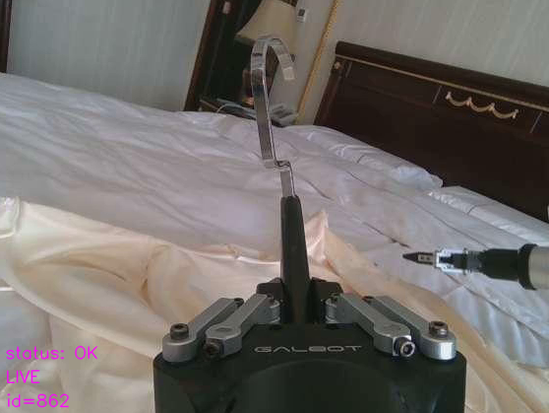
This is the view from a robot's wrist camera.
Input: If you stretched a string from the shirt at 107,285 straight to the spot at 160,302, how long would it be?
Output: about 6 centimeters
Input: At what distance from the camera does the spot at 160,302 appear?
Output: about 44 centimeters
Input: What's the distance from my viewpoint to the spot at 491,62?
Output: about 185 centimeters
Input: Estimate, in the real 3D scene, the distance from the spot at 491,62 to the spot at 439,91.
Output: about 26 centimeters
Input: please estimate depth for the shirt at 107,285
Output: about 42 centimeters
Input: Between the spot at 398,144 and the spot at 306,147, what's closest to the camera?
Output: the spot at 306,147
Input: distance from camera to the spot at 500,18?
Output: about 182 centimeters
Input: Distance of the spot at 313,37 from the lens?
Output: about 266 centimeters
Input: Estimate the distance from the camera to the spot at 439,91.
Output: about 198 centimeters
